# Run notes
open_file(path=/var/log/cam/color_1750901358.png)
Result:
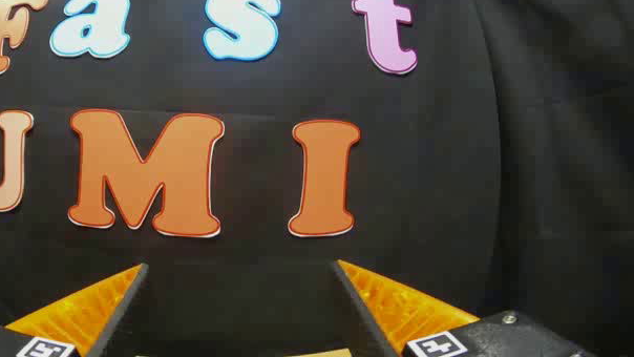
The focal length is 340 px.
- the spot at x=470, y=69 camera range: 83.1 cm.
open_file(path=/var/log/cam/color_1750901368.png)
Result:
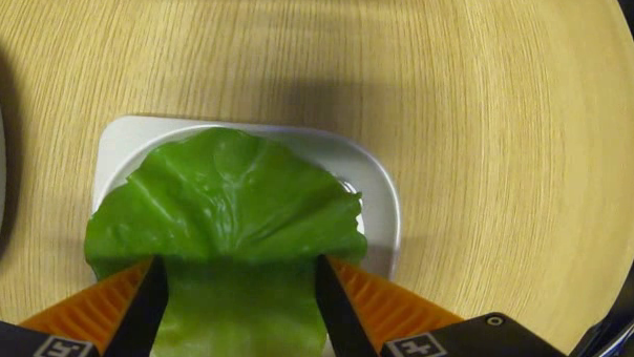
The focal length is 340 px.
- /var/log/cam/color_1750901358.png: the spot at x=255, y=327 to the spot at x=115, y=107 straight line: 68.1 cm.
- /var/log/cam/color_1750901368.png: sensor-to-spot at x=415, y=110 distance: 18.1 cm.
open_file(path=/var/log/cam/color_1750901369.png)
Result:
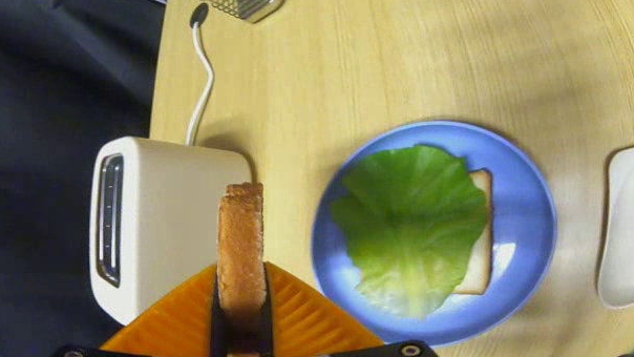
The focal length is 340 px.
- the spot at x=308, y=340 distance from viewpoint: 9.4 cm.
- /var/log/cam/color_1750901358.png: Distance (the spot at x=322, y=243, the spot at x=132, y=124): 52.4 cm.
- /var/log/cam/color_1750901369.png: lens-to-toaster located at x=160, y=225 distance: 29.4 cm.
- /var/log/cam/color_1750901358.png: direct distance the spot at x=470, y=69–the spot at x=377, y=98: 31.2 cm.
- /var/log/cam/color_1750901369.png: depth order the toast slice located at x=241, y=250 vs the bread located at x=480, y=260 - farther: The bread.
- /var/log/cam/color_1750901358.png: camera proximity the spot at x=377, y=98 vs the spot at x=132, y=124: The spot at x=132, y=124.
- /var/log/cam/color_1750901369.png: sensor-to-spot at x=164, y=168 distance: 30.3 cm.
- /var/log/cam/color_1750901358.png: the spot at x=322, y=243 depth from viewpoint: 77.3 cm.
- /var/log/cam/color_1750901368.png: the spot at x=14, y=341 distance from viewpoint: 5.5 cm.
